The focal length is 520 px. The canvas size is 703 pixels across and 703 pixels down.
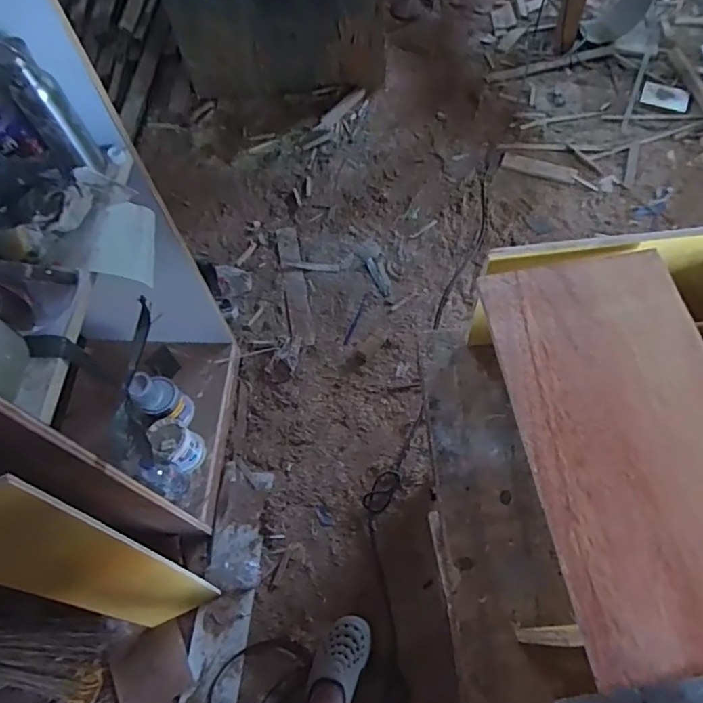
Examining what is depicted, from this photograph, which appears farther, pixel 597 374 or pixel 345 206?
pixel 345 206

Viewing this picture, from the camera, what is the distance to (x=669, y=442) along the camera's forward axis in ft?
1.540

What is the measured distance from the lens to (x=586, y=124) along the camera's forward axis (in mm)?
2234

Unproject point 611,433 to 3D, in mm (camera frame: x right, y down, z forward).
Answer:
(242, 77, 479)

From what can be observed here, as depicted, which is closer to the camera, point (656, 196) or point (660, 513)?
point (660, 513)

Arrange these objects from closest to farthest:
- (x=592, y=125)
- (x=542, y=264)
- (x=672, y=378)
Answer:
1. (x=672, y=378)
2. (x=542, y=264)
3. (x=592, y=125)

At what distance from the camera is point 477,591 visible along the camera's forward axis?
61.0 centimetres

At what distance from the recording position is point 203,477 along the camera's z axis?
4.860 ft

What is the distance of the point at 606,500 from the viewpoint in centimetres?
44.6

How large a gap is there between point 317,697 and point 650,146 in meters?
2.293

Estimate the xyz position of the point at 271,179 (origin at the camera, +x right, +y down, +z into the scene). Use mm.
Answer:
(-327, -703, 2228)

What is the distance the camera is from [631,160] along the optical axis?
212.1 centimetres

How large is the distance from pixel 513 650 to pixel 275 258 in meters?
1.651

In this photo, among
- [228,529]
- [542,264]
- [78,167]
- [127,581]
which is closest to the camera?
[542,264]

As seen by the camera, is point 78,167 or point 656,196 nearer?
point 78,167

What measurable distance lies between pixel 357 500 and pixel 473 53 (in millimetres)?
2188

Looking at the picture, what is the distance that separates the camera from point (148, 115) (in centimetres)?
256.6

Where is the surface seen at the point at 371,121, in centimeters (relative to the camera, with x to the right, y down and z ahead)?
(8.8, -98.6, 235.0)

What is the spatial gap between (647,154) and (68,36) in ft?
6.786

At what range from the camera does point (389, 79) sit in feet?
8.348

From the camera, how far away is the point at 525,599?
0.602 m

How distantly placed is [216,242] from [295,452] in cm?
94.9

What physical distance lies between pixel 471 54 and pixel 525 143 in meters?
0.691
